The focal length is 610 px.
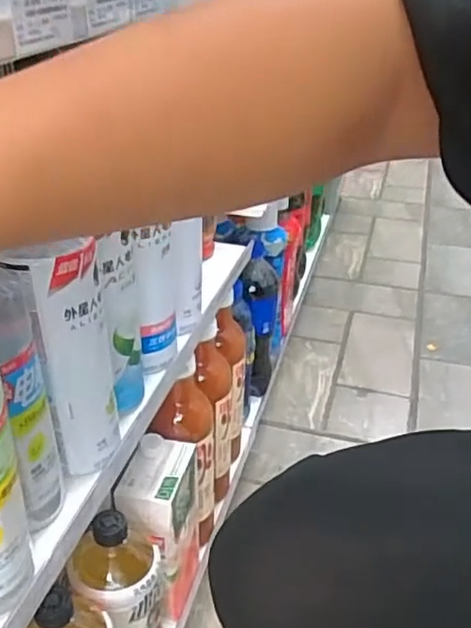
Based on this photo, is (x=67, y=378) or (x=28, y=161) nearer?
(x=28, y=161)

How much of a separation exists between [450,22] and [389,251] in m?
1.437

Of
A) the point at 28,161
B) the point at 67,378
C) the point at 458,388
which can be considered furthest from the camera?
the point at 458,388

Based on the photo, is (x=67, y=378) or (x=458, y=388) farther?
(x=458, y=388)

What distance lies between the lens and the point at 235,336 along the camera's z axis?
0.795 meters

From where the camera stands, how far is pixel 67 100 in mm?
233

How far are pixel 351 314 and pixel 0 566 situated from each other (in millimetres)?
1201

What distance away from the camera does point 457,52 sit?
250 millimetres

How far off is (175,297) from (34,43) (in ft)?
1.050

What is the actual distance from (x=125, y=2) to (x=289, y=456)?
2.655ft

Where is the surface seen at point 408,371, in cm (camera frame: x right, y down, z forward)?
(34.5, 12.5, 124.0)

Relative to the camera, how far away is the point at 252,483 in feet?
3.165

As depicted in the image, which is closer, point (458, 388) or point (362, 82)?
point (362, 82)

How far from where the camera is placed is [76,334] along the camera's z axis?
0.378 metres

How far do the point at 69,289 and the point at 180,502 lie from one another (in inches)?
13.42

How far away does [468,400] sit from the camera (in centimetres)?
116.9

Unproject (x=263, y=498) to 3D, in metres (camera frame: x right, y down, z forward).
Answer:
(0.018, 0.128, 0.403)

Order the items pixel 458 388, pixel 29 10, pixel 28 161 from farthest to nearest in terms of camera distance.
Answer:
pixel 458 388 > pixel 29 10 > pixel 28 161

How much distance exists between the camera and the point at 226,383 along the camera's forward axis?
74.0cm

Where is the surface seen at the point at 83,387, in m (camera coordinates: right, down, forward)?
(-0.103, 0.051, 0.398)

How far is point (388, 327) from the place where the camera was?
1398 millimetres

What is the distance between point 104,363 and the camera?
0.403 m

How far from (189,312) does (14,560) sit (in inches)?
12.72
